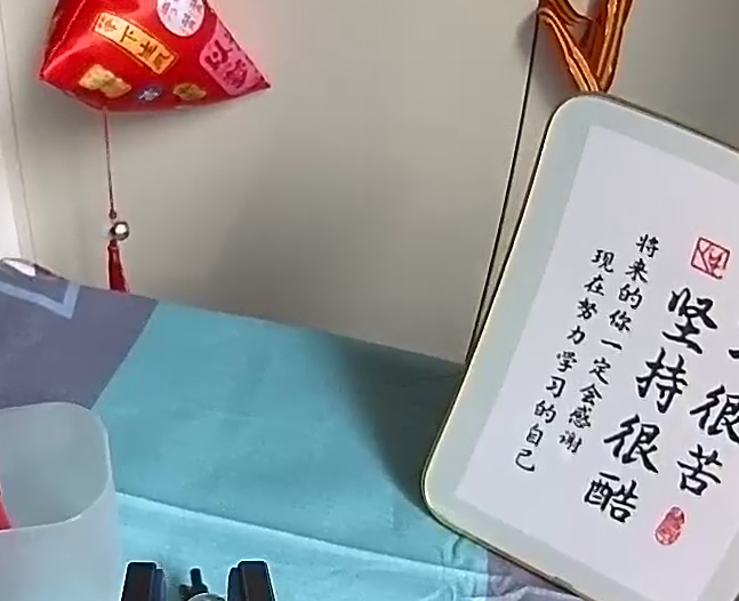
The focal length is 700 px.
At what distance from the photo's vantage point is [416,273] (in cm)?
71.1

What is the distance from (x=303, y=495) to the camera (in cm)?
38.4

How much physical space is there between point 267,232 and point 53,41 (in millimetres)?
305

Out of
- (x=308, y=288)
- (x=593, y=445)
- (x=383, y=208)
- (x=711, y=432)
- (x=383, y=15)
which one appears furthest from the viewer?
(x=308, y=288)

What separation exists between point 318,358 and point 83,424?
0.23m

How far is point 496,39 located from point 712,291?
33.4 cm

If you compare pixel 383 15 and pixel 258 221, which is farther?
pixel 258 221

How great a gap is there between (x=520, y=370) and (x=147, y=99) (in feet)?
1.28

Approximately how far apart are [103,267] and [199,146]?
0.686 feet

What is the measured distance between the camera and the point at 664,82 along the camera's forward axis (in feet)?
1.84

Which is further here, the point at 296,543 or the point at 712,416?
the point at 296,543

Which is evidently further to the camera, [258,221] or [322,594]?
[258,221]

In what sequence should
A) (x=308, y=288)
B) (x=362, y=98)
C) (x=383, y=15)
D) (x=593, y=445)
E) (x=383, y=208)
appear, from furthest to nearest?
(x=308, y=288) > (x=383, y=208) > (x=362, y=98) > (x=383, y=15) > (x=593, y=445)

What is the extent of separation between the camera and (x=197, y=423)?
0.42 m

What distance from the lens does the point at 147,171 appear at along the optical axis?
0.70m

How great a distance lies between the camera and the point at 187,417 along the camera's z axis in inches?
16.58

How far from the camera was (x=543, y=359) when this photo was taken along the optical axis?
35.7 cm

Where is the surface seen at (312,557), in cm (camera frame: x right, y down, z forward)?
(-2.7, 13.2, 34.7)

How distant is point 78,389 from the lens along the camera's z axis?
42.8 centimetres

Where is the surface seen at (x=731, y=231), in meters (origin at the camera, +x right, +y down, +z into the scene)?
(0.183, -0.039, 0.318)

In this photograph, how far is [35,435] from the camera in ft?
0.92

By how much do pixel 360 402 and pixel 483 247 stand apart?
0.28 metres

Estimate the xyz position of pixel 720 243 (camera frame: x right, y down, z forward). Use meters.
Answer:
(0.177, -0.033, 0.321)
